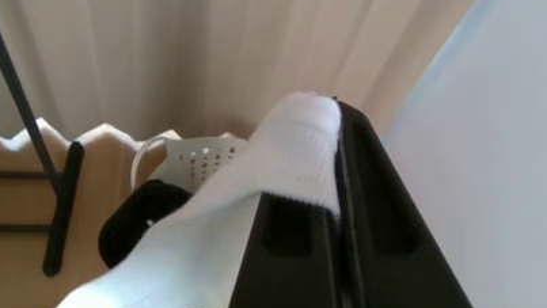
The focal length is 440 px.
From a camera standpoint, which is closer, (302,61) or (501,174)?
(501,174)

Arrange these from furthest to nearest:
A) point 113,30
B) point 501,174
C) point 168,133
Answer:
1. point 168,133
2. point 113,30
3. point 501,174

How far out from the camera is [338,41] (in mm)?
1111

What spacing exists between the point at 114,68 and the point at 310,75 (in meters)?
0.526

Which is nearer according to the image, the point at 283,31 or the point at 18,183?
the point at 283,31

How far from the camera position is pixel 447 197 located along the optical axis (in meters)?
1.102

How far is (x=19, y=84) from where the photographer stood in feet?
2.832

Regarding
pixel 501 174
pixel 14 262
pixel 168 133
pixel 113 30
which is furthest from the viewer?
pixel 168 133

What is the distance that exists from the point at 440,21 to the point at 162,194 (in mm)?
770

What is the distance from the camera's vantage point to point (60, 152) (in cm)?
139.0

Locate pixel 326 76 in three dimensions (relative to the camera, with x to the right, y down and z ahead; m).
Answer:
(0.150, -0.218, 1.229)

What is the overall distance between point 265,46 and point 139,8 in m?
0.315

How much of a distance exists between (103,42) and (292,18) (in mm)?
480

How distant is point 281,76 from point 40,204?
0.786m

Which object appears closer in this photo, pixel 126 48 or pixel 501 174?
pixel 501 174

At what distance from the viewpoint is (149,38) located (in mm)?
1073

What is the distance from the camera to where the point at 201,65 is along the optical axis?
1.149 metres

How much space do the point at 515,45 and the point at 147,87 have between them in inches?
36.03

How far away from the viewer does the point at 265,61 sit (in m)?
1.170

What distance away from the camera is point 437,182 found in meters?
1.146

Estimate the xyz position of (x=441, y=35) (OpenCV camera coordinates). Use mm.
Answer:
(420, -294, 1069)

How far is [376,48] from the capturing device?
3.725 feet

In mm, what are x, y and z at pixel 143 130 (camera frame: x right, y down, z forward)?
(-405, -73, 1395)
